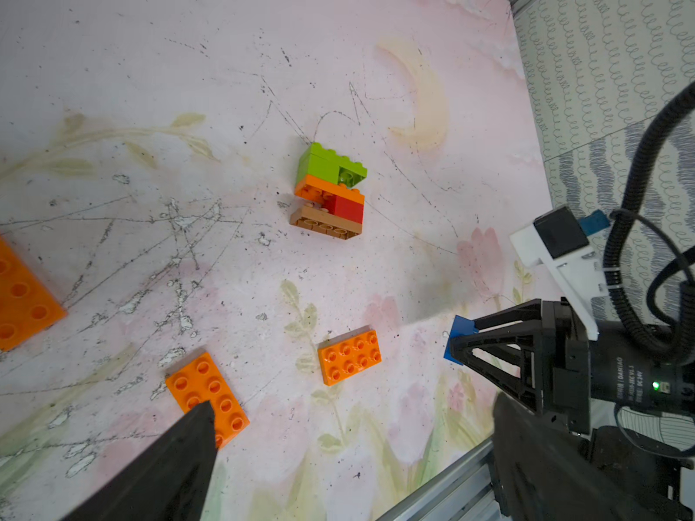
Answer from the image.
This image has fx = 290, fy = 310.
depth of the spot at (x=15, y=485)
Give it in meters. Close to 0.179 meters.
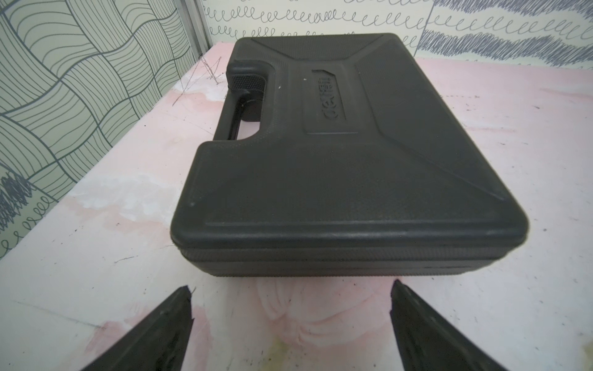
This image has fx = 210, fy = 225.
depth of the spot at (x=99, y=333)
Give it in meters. Close to 0.133 meters.
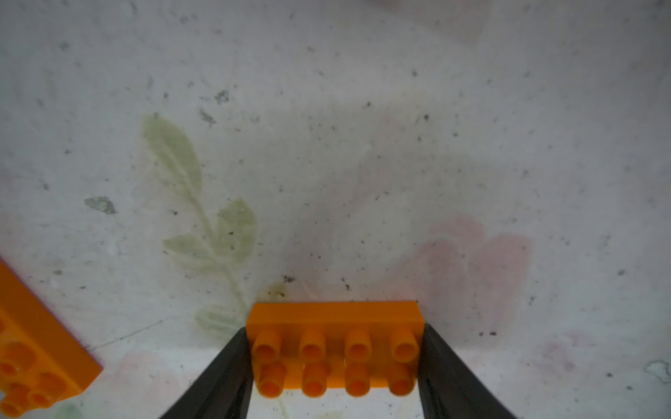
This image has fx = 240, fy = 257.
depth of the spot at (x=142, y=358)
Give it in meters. Close to 0.103 meters.
